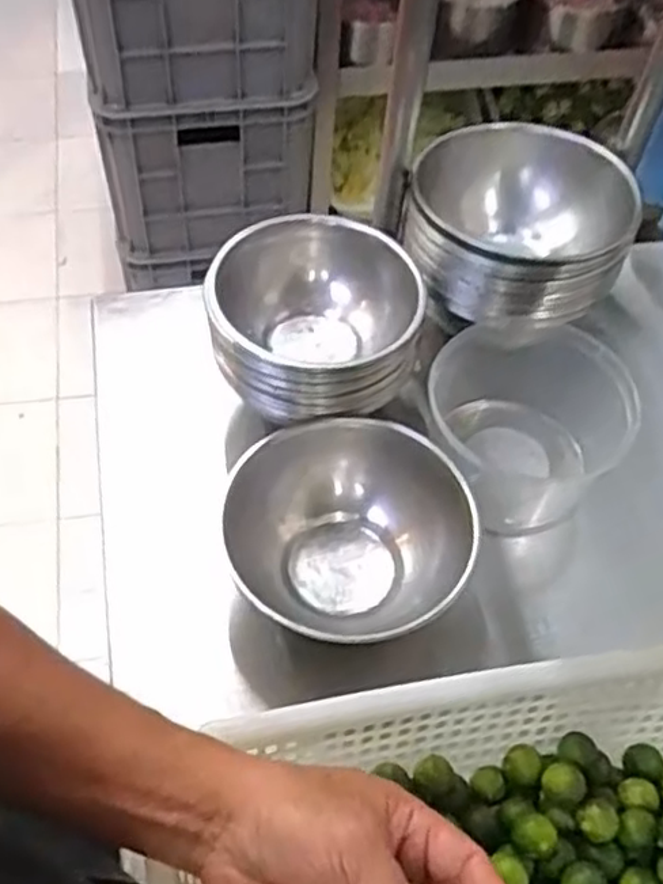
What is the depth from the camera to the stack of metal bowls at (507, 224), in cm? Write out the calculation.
Opposite edges: (402, 223), (641, 223)
Physical size across the view ≈ 18.8 cm
Size in the image = 641 - 402 = 239 px
Focal length ≈ 840 px
Distance from the camera = focal length · physical size / size in the image = 840 · 18.8 / 239 = 66.1 cm
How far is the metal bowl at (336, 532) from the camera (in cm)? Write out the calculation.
Opposite edges: (222, 532), (481, 532)
Physical size across the view ≈ 18.4 cm
Size in the image = 481 - 222 = 259 px
Distance from the camera = focal length · physical size / size in the image = 840 · 18.4 / 259 = 59.7 cm
